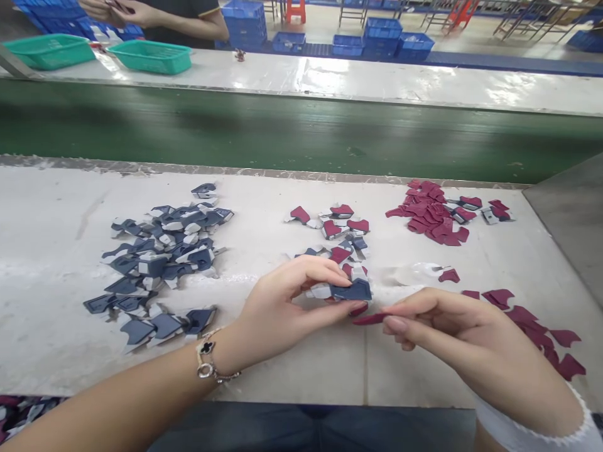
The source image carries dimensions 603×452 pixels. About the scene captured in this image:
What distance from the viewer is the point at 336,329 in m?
0.256

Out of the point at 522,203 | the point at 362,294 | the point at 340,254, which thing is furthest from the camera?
the point at 522,203

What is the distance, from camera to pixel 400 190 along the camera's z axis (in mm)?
370

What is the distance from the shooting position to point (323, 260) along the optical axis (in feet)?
0.617

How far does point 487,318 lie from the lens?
0.137 m

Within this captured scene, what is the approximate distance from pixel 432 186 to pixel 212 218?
0.408 metres

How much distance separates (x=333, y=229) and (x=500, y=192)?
368mm

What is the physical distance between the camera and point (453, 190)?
373mm

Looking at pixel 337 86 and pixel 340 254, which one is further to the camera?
pixel 337 86

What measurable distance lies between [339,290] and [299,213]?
181 millimetres

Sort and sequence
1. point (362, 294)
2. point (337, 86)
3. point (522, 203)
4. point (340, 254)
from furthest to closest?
point (337, 86)
point (522, 203)
point (340, 254)
point (362, 294)

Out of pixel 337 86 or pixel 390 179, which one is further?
pixel 337 86

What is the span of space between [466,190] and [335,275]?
1.288ft

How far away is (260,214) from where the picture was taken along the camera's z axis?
343 millimetres

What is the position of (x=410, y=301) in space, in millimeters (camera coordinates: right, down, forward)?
(88, 80, 156)

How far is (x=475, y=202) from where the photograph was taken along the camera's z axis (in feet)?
1.115

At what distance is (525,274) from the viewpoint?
295 millimetres

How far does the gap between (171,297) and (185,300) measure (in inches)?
0.85

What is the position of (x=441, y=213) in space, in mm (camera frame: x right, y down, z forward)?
(250, -30, 336)

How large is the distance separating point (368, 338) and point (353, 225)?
0.200 meters

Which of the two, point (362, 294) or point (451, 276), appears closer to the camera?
point (362, 294)

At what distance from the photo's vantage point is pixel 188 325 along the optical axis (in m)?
0.248

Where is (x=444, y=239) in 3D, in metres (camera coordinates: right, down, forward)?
(0.241, 0.029, 0.320)
